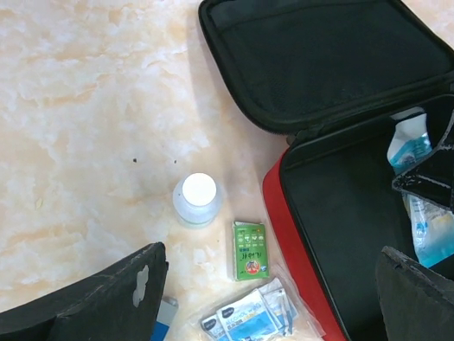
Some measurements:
**Question:** The small green box at 249,233 is the destination. Which way should the kit at 330,64 be pushed: left or right?
**Answer:** left

**Question:** To put the kit at 330,64 where the white bottle at 195,196 is, should it go right or left in the photo?
**Answer:** left

**Question:** Tell me whether the kit at 330,64 needs to go down or up in the image to reach the small green box at 249,233.
**Answer:** down

**Question:** Is the gripper opening of 2 centimeters wide enough to fit around the small green box at 249,233? Reply YES or NO.
**Answer:** NO

**Question:** Up or down in the image: which way must the kit at 330,64 move to reach the white bottle at 195,196?
**Answer:** down

